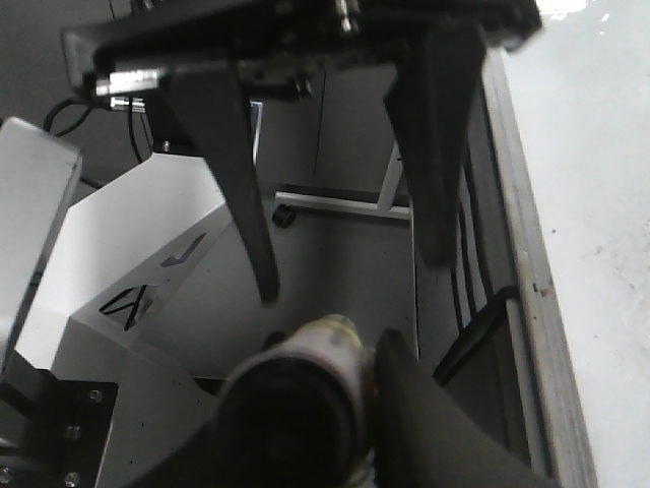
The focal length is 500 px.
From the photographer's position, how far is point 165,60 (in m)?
0.151

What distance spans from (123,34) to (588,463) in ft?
0.902

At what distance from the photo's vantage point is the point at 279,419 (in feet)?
0.247

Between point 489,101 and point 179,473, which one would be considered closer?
point 179,473

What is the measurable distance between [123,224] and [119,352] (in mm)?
182

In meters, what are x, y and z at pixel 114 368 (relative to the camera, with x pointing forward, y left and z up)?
(0.556, 0.238, -0.149)

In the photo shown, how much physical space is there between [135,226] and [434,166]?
37.3 cm

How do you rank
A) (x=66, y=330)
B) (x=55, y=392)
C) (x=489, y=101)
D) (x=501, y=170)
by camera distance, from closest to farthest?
1. (x=55, y=392)
2. (x=501, y=170)
3. (x=489, y=101)
4. (x=66, y=330)

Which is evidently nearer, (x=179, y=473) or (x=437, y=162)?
(x=179, y=473)

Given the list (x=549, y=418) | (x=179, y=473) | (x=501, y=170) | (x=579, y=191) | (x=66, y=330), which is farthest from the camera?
(x=66, y=330)

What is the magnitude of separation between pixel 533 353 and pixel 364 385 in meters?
0.239

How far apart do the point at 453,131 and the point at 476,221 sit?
0.400 meters

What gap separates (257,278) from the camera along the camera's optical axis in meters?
0.161

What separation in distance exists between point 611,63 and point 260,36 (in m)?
0.303

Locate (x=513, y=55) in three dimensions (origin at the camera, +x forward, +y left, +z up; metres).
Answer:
(0.435, -0.160, 0.154)

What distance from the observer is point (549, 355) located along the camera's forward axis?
286 mm

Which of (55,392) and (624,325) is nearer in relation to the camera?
(624,325)

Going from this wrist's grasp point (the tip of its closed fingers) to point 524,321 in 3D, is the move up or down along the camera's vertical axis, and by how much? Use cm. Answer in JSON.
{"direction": "down", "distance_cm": 2.3}

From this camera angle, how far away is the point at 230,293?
4.042 ft

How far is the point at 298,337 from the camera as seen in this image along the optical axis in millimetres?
94

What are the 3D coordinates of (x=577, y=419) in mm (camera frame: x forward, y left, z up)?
(261, -129, -97)

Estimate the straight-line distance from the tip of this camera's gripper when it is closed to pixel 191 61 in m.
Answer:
0.096

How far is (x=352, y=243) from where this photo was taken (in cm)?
133.1

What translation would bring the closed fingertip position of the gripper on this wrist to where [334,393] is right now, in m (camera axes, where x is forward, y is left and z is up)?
(-0.042, 0.000, 0.008)

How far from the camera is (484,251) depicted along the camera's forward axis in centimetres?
50.5

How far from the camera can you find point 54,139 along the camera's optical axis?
150mm

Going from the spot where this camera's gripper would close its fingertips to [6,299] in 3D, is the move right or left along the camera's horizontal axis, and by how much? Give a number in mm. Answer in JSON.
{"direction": "left", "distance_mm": 94}
